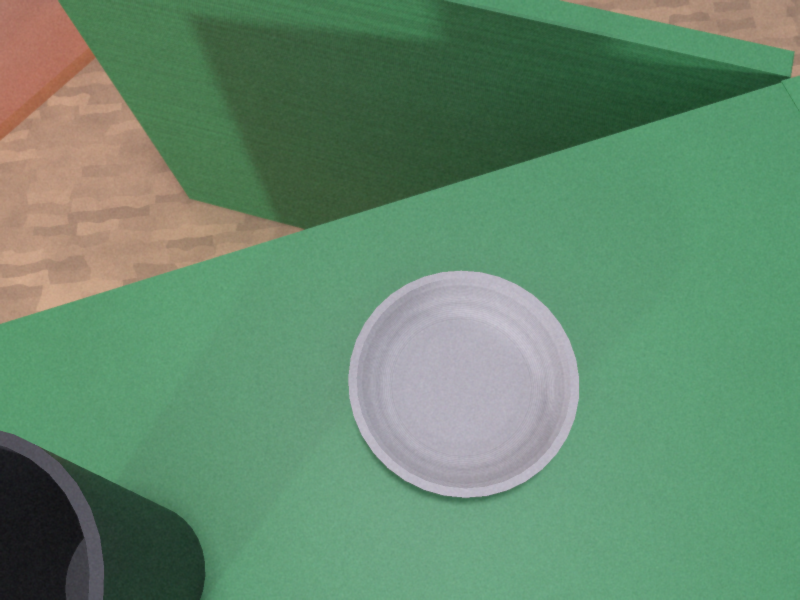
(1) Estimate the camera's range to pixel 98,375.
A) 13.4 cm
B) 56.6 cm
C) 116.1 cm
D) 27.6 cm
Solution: D
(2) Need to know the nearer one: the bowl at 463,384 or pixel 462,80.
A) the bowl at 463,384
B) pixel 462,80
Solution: A
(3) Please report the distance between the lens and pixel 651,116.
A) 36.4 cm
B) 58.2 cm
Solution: A
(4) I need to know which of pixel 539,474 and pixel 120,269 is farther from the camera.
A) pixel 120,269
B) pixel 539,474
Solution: A
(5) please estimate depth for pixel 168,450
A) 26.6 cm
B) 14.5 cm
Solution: A
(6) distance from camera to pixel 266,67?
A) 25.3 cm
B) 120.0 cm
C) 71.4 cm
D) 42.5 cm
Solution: D
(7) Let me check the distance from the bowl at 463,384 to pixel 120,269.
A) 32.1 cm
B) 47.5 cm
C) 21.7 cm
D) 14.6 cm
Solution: B
